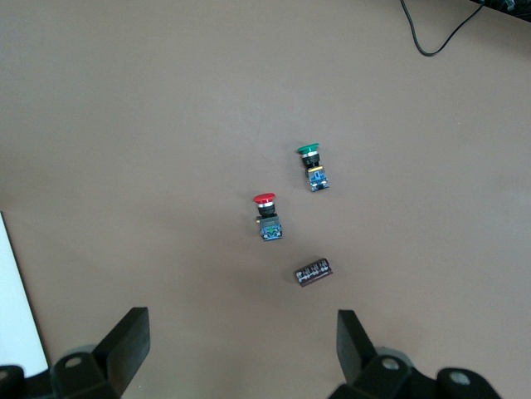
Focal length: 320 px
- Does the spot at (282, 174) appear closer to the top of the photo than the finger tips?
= yes
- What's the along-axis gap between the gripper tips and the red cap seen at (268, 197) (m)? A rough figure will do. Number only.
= 0.39
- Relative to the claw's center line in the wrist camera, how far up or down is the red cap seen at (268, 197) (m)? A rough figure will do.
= 0.02 up
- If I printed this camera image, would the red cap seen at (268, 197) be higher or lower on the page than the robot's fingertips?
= higher
